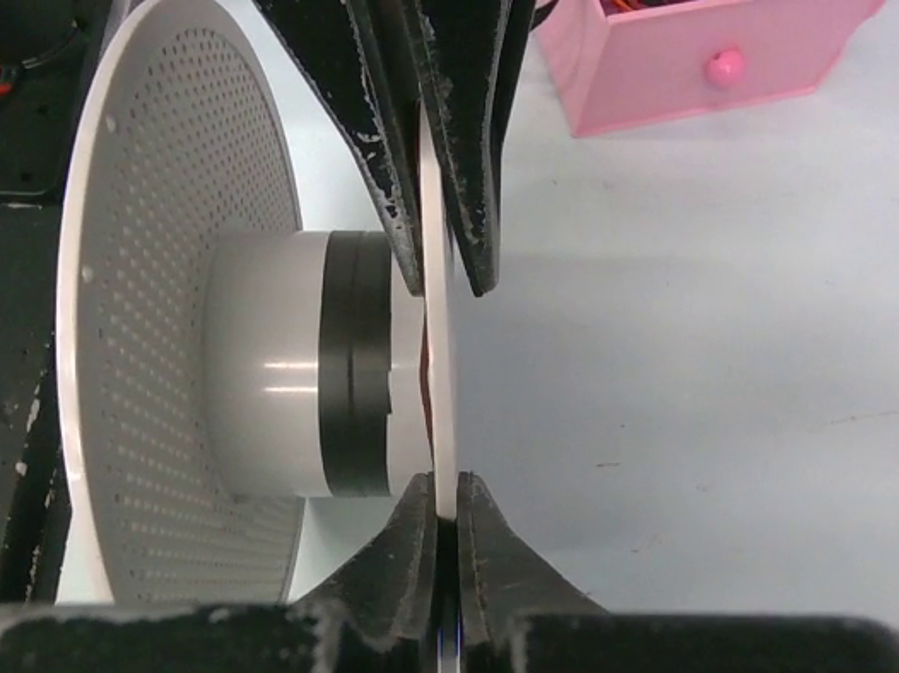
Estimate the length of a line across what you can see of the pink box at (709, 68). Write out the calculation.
Actual span ≈ 15.6 cm
Endpoints: (549, 68), (831, 68)
Apparent span = 831 − 549 = 282 px
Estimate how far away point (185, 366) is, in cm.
15.2
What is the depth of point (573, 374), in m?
0.319
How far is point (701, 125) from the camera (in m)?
0.370
